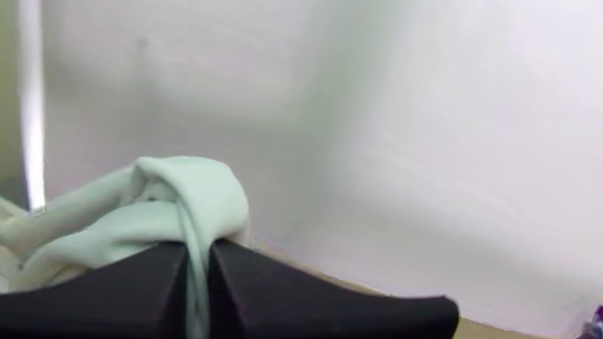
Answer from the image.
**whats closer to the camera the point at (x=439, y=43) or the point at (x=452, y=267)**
The nearer one is the point at (x=439, y=43).

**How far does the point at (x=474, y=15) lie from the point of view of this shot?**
44.8 centimetres, roughly.

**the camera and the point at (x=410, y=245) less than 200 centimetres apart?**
yes

